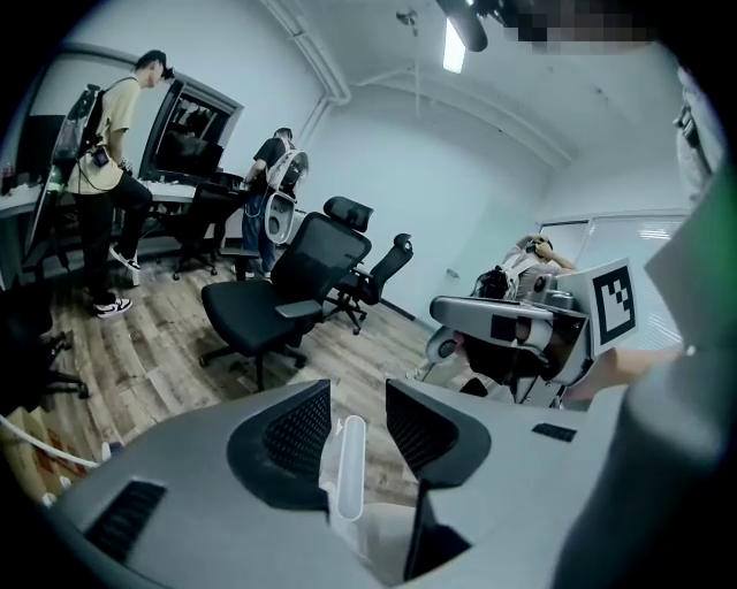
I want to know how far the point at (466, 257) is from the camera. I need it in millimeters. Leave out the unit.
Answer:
2333
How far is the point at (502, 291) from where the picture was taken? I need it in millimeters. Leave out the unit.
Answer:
980
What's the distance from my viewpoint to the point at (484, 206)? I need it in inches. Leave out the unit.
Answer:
82.1
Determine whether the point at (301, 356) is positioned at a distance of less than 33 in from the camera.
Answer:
No
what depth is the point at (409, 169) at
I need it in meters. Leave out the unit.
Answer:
2.205
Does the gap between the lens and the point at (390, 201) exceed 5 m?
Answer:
No
